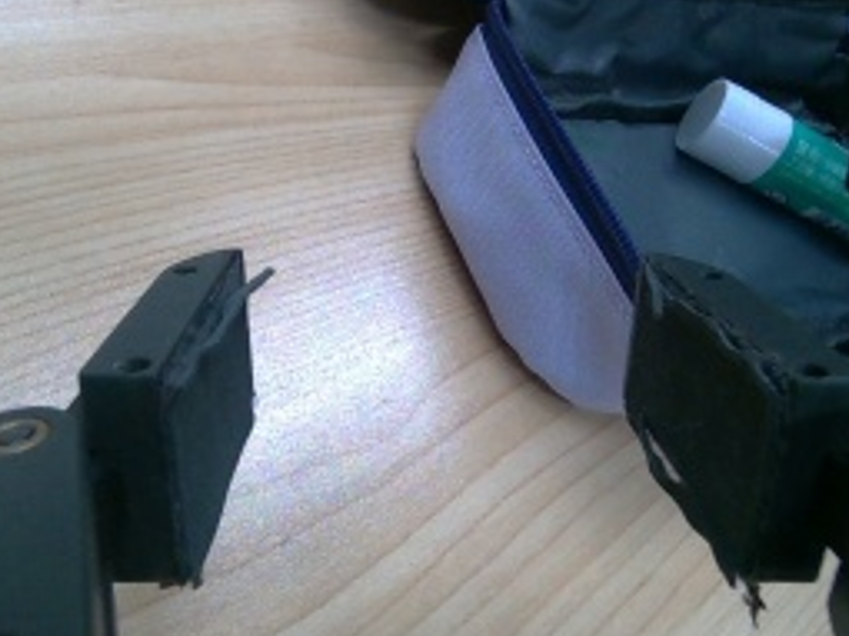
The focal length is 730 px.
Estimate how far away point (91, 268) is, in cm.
15.3
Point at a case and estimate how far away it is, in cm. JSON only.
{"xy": [557, 251], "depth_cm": 16.3}
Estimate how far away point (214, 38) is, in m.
0.199
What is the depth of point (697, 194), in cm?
23.3
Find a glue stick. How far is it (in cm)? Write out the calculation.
Position in the image: (827, 171)
Edge pixels: (803, 214), (841, 144)
Span in pixels = sqrt((841 - 803)^2 + (214 - 144)^2) = 80 px
True span ≈ 2.5 cm
Distance = focal length * true span / span in pixels = 730 * 2.5 / 80 = 22.8 cm
